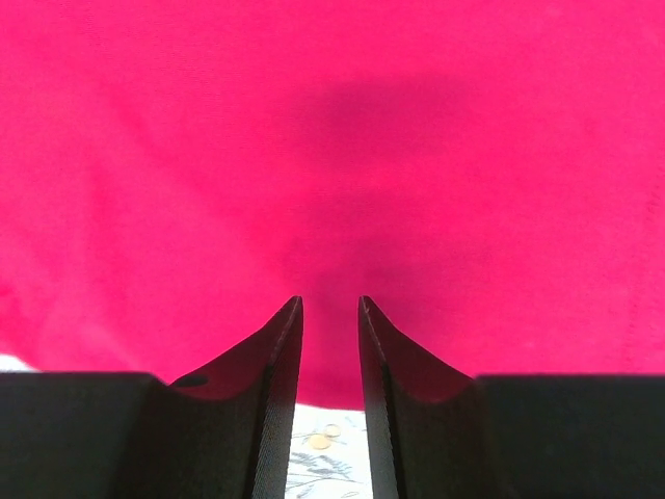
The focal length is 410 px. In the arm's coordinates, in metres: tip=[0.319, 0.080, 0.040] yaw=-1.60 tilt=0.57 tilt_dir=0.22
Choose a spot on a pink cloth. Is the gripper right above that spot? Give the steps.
Pink cloth: at (451, 161)
Where the gripper would land: (339, 279)
Offset right in the image ≈ 0.042 m
Offset up in the image ≈ 0.050 m
Image right, in the arm's axes = (cos(yaw), sin(yaw)) = (cos(-1.60), sin(-1.60)) = (-0.029, -1.000)
Image up, in the arm's axes = (-sin(yaw), cos(yaw)) = (1.000, -0.029)
Move = offset right × image right + offset up × image up = 0.042 × (-0.029, -1.000) + 0.050 × (1.000, -0.029) = (0.049, -0.043) m
Target = tip + move = (0.319, 0.080) + (0.049, -0.043) = (0.368, 0.037) m
Distance to move = √(0.049² + (-0.043)²) = 0.065 m
Lined up (within 0.02 m)? 0.065 ≥ 0.02, so no
